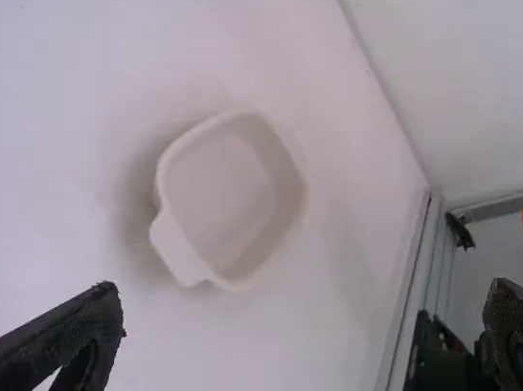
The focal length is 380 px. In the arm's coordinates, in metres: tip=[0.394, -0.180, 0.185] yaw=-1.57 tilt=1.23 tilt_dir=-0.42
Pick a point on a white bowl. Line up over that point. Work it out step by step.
White bowl: at (227, 195)
Where the gripper would land: (19, 361)
Error right in the picture ~ 0.132 m
Error up in the picture ~ 0.164 m
Picture right, in the arm's axes = (cos(yaw), sin(yaw)) = (cos(-1.57), sin(-1.57)) = (0.001, -1.000)
Picture up, in the arm's axes = (-sin(yaw), cos(yaw)) = (1.000, 0.001)
Move = error right * picture right + error up * picture up = 0.132 * (0.001, -1.000) + 0.164 * (1.000, 0.001) = (0.164, -0.132) m
New position = tip + move = (0.394, -0.180) + (0.164, -0.132) = (0.558, -0.312) m
Distance to move = sqrt(0.164**2 + (-0.132)**2) = 0.211 m
Lined up to begin with (within 0.02 m)? 0.211 >= 0.02, so no
